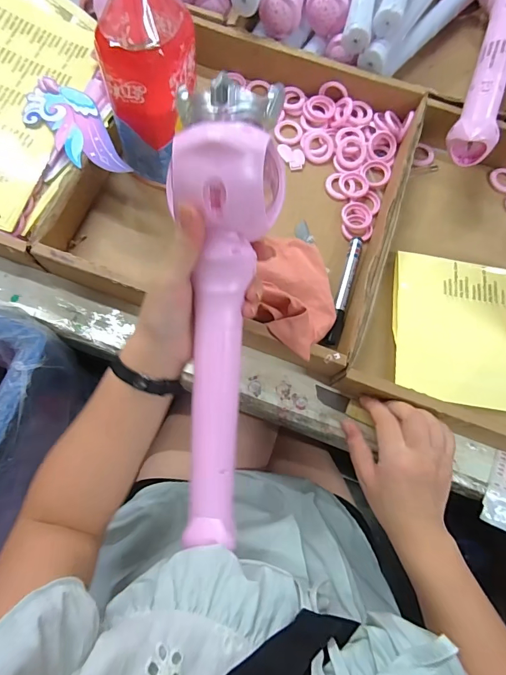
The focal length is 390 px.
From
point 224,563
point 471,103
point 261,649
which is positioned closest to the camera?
point 261,649

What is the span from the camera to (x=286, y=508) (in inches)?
16.50

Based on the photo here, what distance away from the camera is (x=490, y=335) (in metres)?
0.46

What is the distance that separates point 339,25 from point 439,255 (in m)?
0.32

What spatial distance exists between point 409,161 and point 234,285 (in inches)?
12.12

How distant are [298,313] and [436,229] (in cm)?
25.2

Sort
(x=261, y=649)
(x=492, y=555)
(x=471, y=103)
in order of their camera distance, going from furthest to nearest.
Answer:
(x=492, y=555) → (x=471, y=103) → (x=261, y=649)

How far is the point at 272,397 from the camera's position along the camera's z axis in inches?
16.79

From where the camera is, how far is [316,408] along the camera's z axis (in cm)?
42.7

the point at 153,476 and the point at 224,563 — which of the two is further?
the point at 153,476

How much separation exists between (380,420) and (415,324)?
132 mm

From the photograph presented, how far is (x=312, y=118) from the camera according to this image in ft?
1.73

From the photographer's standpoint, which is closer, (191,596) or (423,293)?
(191,596)

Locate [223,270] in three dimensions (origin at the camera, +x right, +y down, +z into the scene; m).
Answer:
(-0.022, -0.048, 0.283)

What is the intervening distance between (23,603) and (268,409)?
0.28 metres

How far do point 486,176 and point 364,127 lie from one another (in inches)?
6.74

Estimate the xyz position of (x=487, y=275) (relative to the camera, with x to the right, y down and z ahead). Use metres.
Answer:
(0.278, -0.073, 0.483)

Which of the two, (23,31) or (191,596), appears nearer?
(191,596)

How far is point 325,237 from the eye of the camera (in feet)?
1.59

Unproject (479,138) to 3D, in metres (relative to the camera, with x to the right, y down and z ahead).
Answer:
(0.248, -0.217, 0.449)

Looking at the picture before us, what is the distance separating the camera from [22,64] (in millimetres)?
473

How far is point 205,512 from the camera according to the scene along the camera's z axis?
1.030ft

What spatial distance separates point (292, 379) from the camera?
17.11 inches
